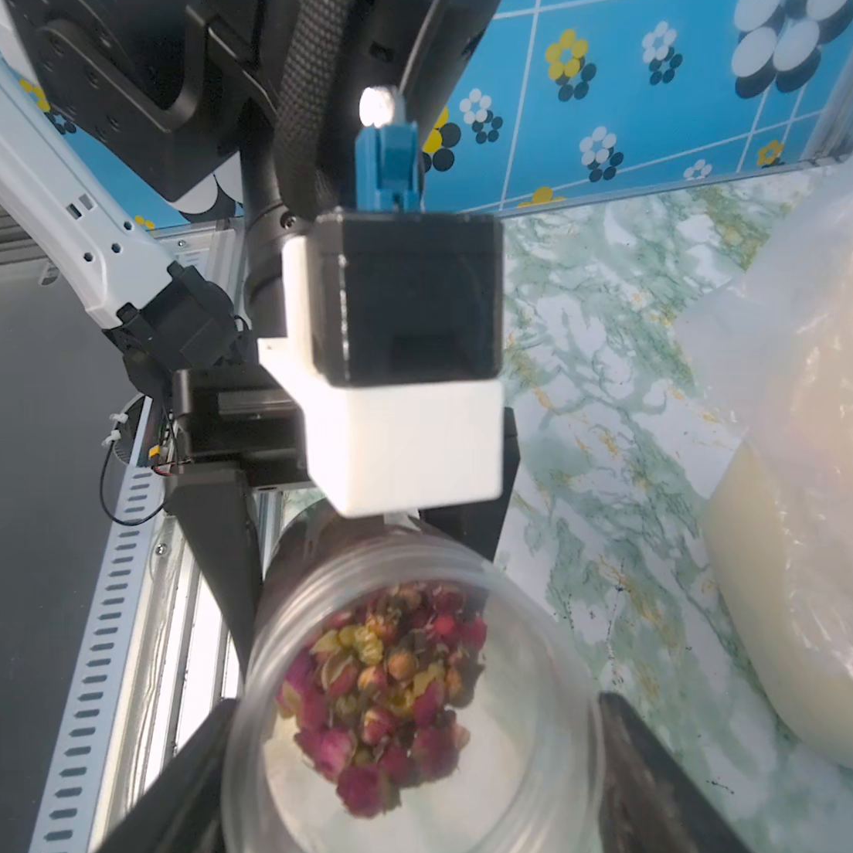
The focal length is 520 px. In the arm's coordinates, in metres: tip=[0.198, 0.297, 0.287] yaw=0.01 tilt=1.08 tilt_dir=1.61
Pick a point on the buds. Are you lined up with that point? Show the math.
Buds: at (382, 701)
Where the gripper would land, going straight down: (421, 798)
Error right in the image ≈ -0.006 m
Error up in the image ≈ 0.008 m
Image right, in the arm's axes = (cos(yaw), sin(yaw)) = (cos(0.01), sin(0.01)) = (1.000, 0.010)
Image up, in the arm's axes = (-sin(yaw), cos(yaw)) = (-0.010, 1.000)
Move = error right × image right + error up × image up = -0.006 × (1.000, 0.010) + 0.008 × (-0.010, 1.000) = (-0.006, 0.008) m
Target = tip + move = (0.198, 0.297) + (-0.006, 0.008) = (0.192, 0.305) m
Length of the move = √((-0.006)² + 0.008²) = 0.010 m
Lined up (within 0.02 m)? 0.010 < 0.02, so yes
